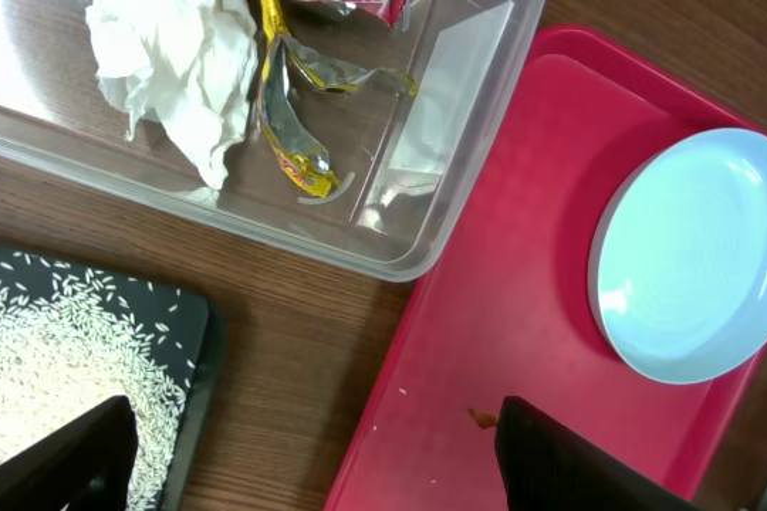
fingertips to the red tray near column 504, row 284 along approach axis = 20.6 cm
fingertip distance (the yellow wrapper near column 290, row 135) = 18.2 cm
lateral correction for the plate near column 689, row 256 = right
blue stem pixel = no blue stem in this image
